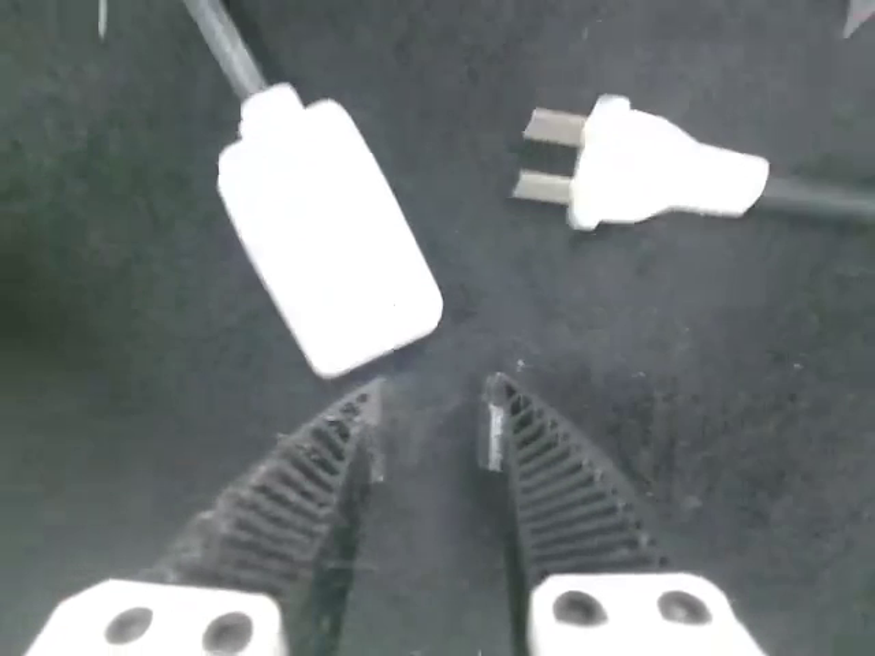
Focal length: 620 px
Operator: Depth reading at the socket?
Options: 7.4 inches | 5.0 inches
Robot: 5.0 inches
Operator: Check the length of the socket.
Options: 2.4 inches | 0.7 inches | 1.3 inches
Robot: 2.4 inches
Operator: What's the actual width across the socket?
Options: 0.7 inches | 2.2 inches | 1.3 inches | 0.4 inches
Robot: 1.3 inches
